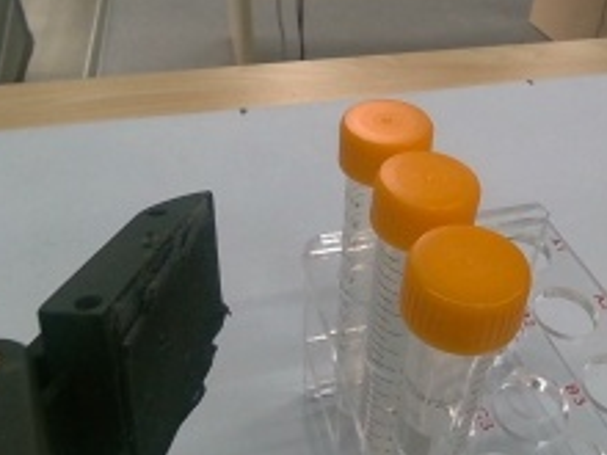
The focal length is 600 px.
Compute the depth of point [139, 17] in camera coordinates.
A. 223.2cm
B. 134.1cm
A
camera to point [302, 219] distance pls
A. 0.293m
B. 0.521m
A
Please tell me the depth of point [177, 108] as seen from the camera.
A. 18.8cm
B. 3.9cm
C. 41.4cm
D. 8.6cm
C
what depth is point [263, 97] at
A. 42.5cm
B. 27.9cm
A
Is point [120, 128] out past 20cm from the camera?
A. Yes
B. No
A
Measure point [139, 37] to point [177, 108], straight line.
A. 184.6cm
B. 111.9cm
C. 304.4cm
A
